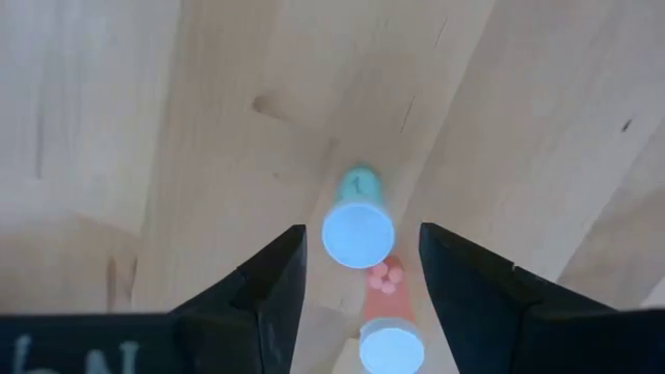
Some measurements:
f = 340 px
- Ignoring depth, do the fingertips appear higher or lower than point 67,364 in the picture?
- higher
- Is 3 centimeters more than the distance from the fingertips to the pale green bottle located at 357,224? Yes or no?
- yes
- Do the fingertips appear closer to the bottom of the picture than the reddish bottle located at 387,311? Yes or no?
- no
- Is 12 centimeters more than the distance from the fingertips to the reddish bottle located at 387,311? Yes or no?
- yes
